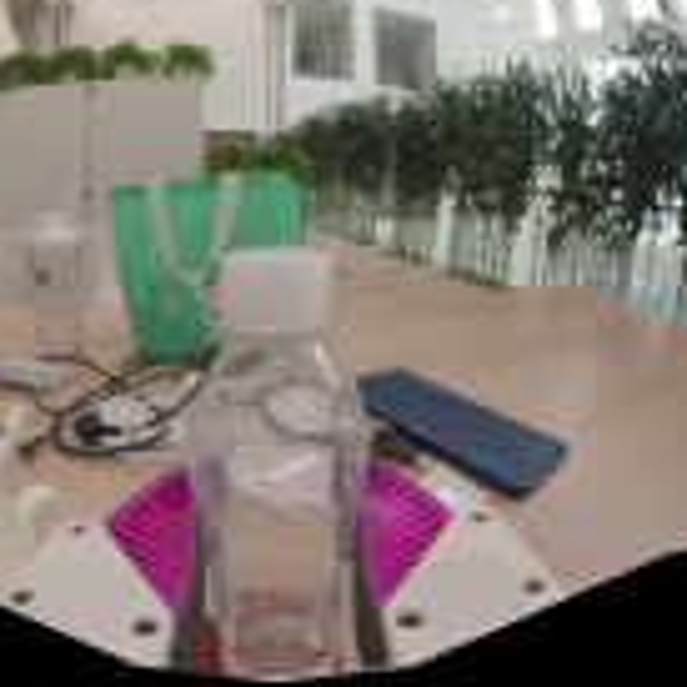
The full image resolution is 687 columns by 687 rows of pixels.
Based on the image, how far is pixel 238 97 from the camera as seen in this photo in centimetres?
702.2

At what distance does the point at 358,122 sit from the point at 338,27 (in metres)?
3.849

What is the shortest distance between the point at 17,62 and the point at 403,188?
3.272 metres

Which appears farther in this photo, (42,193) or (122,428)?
(42,193)

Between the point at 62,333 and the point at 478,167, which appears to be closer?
the point at 62,333

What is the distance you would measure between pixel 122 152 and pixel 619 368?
287.6cm

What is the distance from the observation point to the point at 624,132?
1.881m

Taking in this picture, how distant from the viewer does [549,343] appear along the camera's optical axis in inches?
30.81

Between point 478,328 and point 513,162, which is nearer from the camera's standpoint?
point 478,328

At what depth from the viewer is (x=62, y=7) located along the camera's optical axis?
16.440 ft

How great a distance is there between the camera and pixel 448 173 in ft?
10.123

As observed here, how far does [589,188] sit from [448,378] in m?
2.252

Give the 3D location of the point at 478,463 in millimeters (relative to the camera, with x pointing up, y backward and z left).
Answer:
(-116, -391, -130)

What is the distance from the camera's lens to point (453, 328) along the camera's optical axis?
85.1 cm

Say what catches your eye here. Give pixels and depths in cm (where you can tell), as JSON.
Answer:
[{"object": "black cable", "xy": [137, 398]}, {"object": "flat dark blue keyboard", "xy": [463, 433], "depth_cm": 44.6}, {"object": "clear drinking glass", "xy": [62, 288]}, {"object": "pale wooden table", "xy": [594, 368], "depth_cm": 66.0}, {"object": "white cap", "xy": [278, 293]}]

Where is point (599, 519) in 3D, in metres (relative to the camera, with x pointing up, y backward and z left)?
(-0.164, -0.316, -0.234)

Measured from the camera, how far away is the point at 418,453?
0.422m

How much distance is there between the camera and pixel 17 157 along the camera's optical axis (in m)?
2.088
